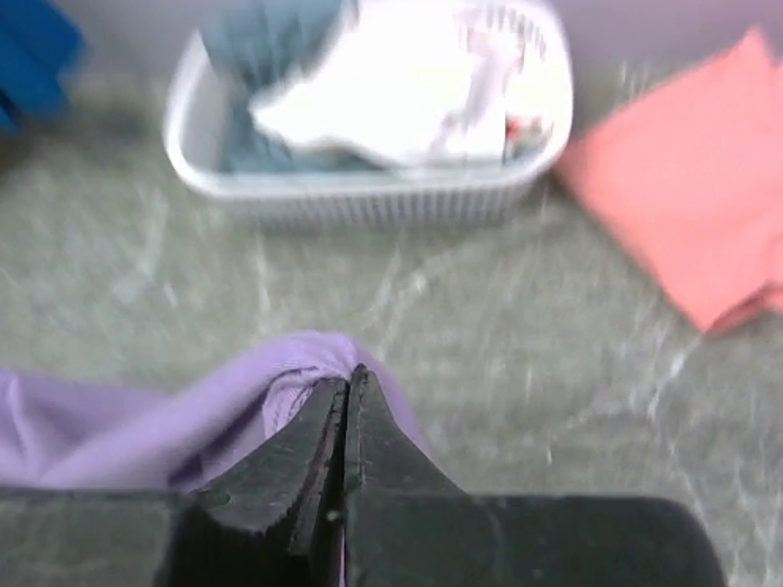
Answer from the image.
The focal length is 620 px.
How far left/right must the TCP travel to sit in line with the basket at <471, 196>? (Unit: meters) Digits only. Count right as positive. 0.086
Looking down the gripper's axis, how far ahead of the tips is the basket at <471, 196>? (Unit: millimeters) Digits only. 329
